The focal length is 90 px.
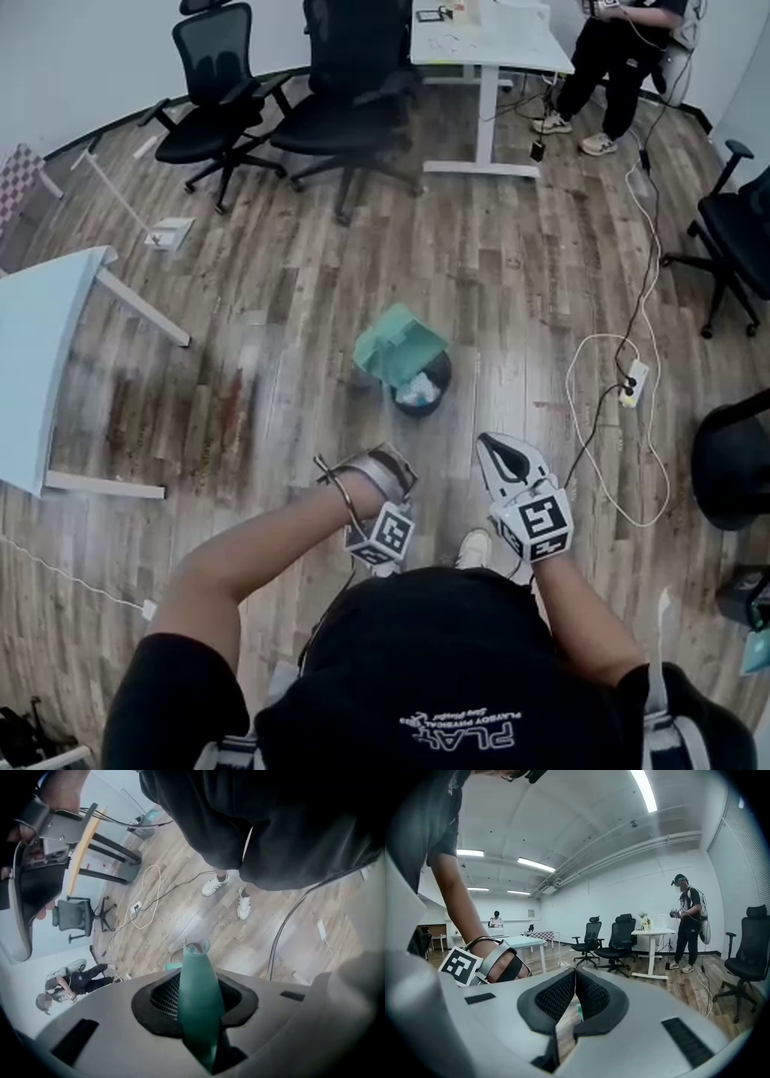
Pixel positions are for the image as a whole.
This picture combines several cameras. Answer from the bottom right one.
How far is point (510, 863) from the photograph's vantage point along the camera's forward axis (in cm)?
267.6

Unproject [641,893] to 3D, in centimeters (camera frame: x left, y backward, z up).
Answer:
(-175.9, -210.0, 78.6)

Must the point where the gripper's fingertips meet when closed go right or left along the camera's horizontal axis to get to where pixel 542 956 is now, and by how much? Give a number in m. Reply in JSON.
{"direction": "left", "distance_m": 0.508}

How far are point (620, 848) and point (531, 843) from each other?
284.7 cm

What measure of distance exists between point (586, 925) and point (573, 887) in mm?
2216

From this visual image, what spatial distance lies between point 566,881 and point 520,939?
2.947m

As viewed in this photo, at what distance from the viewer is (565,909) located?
4271mm

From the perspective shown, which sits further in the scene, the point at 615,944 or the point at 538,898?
the point at 538,898

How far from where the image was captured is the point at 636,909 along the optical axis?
7.285 ft

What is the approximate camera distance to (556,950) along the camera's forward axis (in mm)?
3298

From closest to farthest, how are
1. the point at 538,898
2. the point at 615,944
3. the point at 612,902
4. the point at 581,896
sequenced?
1. the point at 615,944
2. the point at 612,902
3. the point at 581,896
4. the point at 538,898

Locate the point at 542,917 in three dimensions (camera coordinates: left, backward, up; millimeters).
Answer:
(2248, -5976, 377)

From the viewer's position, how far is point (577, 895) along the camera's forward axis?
3731 mm

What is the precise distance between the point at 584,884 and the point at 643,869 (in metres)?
2.142

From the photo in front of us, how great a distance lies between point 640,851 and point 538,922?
625.2 cm

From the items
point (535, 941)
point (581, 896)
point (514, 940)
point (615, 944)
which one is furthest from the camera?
point (581, 896)

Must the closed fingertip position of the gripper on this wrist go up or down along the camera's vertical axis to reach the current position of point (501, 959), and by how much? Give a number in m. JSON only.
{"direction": "down", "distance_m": 0.022}

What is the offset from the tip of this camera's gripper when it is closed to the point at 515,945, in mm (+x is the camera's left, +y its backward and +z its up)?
(761, -905, -235)

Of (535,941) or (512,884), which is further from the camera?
(512,884)

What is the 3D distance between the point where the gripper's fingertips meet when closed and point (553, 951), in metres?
3.396

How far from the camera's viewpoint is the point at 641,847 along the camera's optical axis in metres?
1.570

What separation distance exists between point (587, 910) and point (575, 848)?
2311 mm

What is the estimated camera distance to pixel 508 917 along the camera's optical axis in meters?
4.686

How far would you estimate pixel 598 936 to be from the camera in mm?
3097

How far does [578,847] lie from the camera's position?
263.9 centimetres

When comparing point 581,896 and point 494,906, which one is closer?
point 581,896

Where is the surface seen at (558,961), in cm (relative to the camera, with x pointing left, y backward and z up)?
(46.9, -231.9, -103.4)
